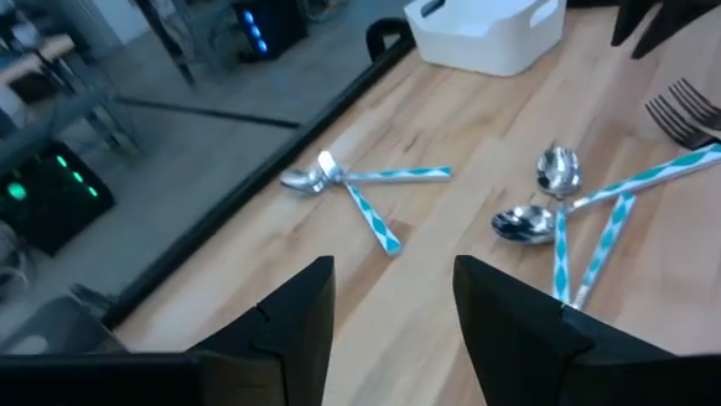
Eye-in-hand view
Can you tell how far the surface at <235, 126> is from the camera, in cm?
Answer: Roughly 260.8 cm from the viewpoint.
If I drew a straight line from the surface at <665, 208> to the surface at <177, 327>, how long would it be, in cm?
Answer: Just about 44.7 cm.
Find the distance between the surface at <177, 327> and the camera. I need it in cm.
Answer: I'd say 39.0 cm.
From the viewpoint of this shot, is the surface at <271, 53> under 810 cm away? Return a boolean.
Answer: True
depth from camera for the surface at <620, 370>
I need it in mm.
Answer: Roughly 49 mm from the viewpoint.
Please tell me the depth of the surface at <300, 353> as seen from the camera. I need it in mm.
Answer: I'd estimate 67 mm.
